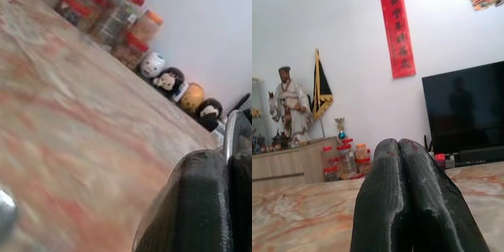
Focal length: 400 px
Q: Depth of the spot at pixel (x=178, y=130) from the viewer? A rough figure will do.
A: approximately 775 mm
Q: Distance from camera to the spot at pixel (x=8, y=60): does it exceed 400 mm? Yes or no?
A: yes
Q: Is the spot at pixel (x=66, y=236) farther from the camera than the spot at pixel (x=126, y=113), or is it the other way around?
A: the spot at pixel (x=126, y=113)
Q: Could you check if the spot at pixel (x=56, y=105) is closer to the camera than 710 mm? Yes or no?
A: yes
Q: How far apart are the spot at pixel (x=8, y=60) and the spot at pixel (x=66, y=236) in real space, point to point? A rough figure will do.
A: approximately 303 mm
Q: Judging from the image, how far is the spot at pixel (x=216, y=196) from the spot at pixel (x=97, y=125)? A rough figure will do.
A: approximately 487 mm
